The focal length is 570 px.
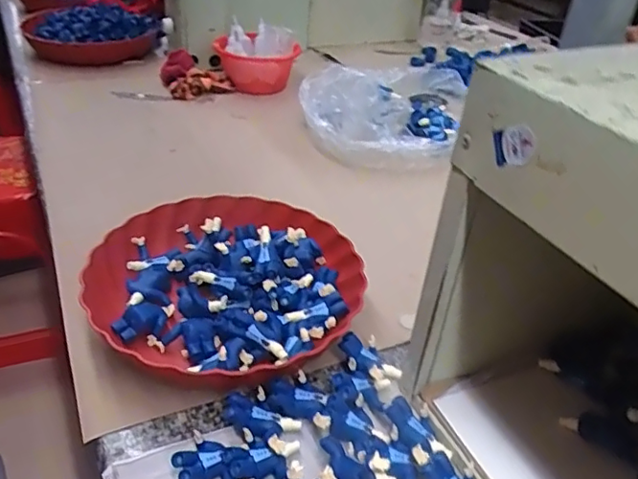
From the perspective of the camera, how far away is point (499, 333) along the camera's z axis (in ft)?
1.496

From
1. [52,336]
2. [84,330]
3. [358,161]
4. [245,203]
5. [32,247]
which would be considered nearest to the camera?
[84,330]

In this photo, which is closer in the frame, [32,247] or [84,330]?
[84,330]

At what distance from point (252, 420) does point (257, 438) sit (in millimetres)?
15

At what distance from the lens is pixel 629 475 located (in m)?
0.405

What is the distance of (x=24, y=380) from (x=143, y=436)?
1.033 m

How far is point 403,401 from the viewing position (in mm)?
448

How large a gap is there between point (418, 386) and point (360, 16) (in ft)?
3.264

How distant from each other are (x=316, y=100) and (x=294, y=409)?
556 millimetres

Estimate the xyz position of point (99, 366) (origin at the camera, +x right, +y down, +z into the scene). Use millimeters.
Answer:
(-179, 103, 461)

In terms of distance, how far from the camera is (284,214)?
0.606 m

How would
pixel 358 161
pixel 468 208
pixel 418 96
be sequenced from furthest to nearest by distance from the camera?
1. pixel 418 96
2. pixel 358 161
3. pixel 468 208

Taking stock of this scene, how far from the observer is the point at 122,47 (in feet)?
3.326

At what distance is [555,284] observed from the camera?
0.439m

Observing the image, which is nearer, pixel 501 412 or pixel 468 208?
pixel 468 208

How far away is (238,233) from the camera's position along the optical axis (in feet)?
1.964

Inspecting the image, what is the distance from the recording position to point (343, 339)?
480mm

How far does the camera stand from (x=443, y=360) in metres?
0.450

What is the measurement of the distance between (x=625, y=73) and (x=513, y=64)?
0.062 m

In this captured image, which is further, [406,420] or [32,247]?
[32,247]

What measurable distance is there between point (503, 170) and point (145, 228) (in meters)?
0.372

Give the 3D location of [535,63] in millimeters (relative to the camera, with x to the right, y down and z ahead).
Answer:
(120, -97, 312)

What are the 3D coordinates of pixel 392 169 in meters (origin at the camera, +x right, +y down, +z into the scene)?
(0.102, -0.098, 0.787)
